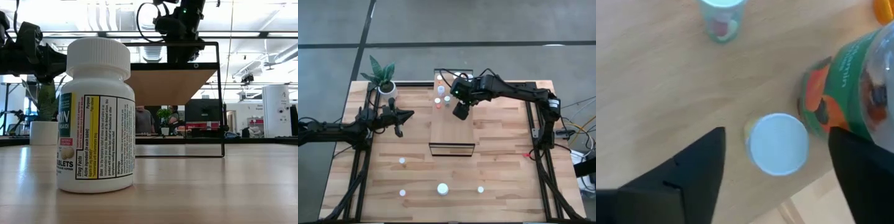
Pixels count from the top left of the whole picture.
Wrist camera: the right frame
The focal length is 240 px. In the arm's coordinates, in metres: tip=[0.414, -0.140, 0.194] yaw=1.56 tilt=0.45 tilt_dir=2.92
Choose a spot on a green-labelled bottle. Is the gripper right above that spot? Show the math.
Green-labelled bottle: at (872, 89)
Where the gripper would land: (783, 140)
Offset right in the picture ≈ 0.026 m
Offset up in the picture ≈ 0.020 m
Picture right, in the arm's axes = (cos(yaw), sin(yaw)) = (cos(1.56), sin(1.56)) = (0.011, 1.000)
Picture up, in the arm's axes = (-sin(yaw), cos(yaw)) = (-1.000, 0.011)
Move = offset right · picture right + offset up · picture up = 0.026 · (0.011, 1.000) + 0.020 · (-1.000, 0.011) = (-0.020, 0.026) m
New position = tip + move = (0.414, -0.140) + (-0.020, 0.026) = (0.394, -0.114) m
Distance to move = √((-0.020)² + 0.026²) = 0.033 m
Lined up (within 0.02 m)? 0.033 ≥ 0.02, so no
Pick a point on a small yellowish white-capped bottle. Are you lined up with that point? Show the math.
Small yellowish white-capped bottle: at (778, 143)
Where the gripper would land: (783, 140)
Offset right in the picture ≈ -0.003 m
Offset up in the picture ≈ -0.001 m
Picture right, in the arm's axes = (cos(yaw), sin(yaw)) = (cos(1.56), sin(1.56)) = (0.011, 1.000)
Picture up, in the arm's axes = (-sin(yaw), cos(yaw)) = (-1.000, 0.011)
Move = offset right · picture right + offset up · picture up = -0.003 · (0.011, 1.000) + (-0.001) · (-1.000, 0.011) = (0.001, -0.003) m
New position = tip + move = (0.414, -0.140) + (0.001, -0.003) = (0.415, -0.143) m
Distance to move = √(0.001² + (-0.003)²) = 0.003 m
Lined up (within 0.02 m)? 0.003 < 0.02, so yes
